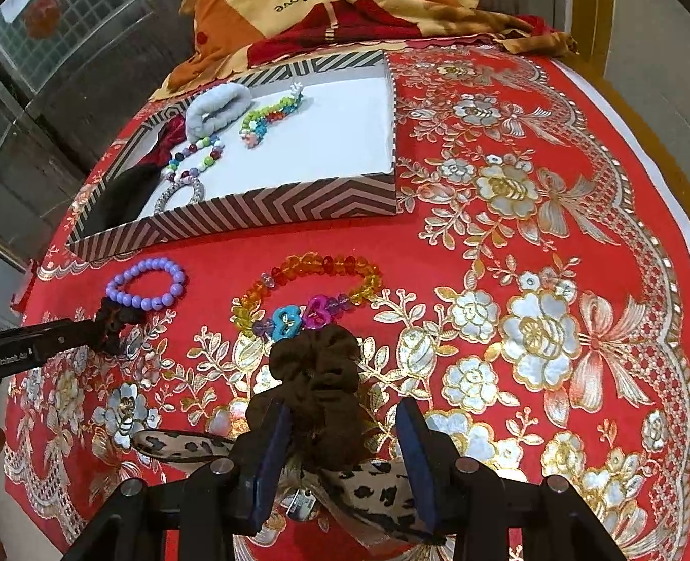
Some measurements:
[INFO] brown scrunchie pixel: (320, 373)
[INFO] lens-to-leopard-print bow @ (376, 495) distance: 9.4 centimetres
[INFO] Euclidean the point at (421, 189)–the point at (351, 274): 8.1 centimetres
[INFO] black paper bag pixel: not found
[INFO] pixel of the red floral tabletop: (512, 297)
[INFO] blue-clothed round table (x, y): not in view
[INFO] the point at (150, 187) depth: 27.6 centimetres
